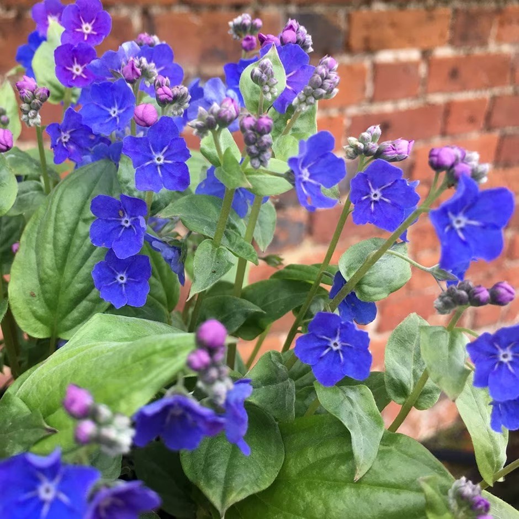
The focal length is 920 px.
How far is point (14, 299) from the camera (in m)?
0.23
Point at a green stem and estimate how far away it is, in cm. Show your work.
Location: (319, 275)
Edge pixels: (284, 351), (349, 195)
Span in pixels = √((349 - 284)² + (351 - 195)²) = 169 px
Actual span ≈ 4.2 cm
Distance = focal length × actual span / span in pixels = 920 × 4.2 / 169 = 22.9 cm
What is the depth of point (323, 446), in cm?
21.2
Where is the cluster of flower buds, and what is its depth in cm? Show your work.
Location: (211, 361)
Edge pixels: (207, 321), (216, 404)
Span in pixels = √((216 - 207)² + (404 - 321)²) = 83 px
Actual span ≈ 1.5 cm
Distance = focal length × actual span / span in pixels = 920 × 1.5 / 83 = 16.6 cm
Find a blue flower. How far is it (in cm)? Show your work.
Location: (472, 223)
Edge pixels: (444, 269), (496, 188)
Span in pixels = √((496 - 444)² + (269 - 188)²) = 96 px
Actual span ≈ 1.9 cm
Distance = focal length × actual span / span in pixels = 920 × 1.9 / 96 = 18.2 cm
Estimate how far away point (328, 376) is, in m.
0.21
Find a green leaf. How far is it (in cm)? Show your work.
Location: (104, 370)
Edge pixels: (0, 421), (190, 333)
Span in pixels = √((190 - 0)² + (421 - 333)²) = 209 px
Actual span ≈ 4.1 cm
Distance = focal length × actual span / span in pixels = 920 × 4.1 / 209 = 18.0 cm
